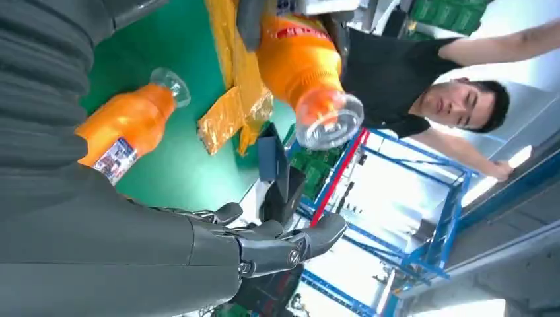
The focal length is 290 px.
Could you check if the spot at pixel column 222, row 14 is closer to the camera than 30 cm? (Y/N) N
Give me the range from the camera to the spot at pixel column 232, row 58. 55.9 cm
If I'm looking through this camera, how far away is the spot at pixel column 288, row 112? 97.1 cm
